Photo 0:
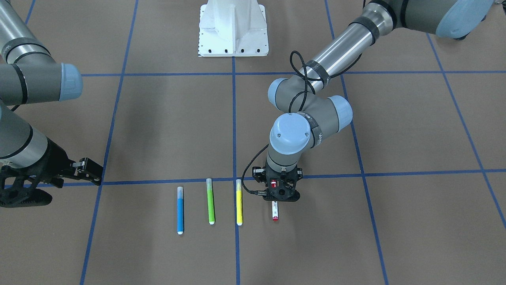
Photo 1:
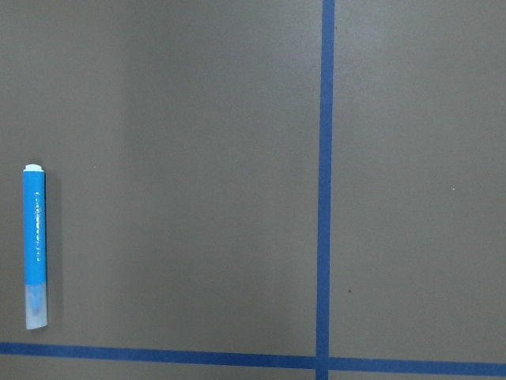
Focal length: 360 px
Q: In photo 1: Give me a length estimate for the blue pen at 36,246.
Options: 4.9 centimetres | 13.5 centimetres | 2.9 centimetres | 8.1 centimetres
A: 13.5 centimetres
